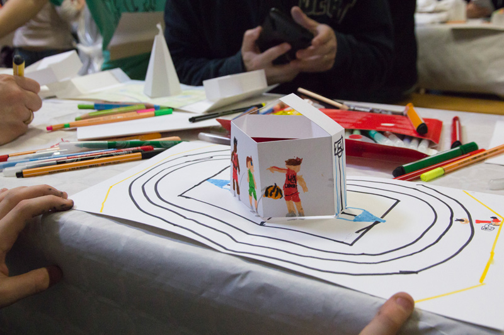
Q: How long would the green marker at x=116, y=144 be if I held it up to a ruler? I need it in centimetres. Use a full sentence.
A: A ruler laid along the green marker at x=116, y=144 would read about 15.0 cm.
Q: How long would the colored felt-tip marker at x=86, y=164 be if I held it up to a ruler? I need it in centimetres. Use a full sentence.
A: A ruler laid along the colored felt-tip marker at x=86, y=164 would read about 16.8 cm.
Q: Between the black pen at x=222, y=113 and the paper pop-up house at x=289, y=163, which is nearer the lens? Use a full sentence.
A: Of the two, the paper pop-up house at x=289, y=163 and the black pen at x=222, y=113, the one nearest the camera is the paper pop-up house.
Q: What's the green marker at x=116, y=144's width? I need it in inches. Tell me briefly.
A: In reality, the green marker at x=116, y=144 is 0.3 in wide.
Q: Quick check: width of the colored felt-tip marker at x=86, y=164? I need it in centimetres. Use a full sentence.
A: The width of the colored felt-tip marker at x=86, y=164 is 0.9 cm.
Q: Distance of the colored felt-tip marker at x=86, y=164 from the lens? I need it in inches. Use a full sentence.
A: The colored felt-tip marker at x=86, y=164 sits 20.9 in from the camera.
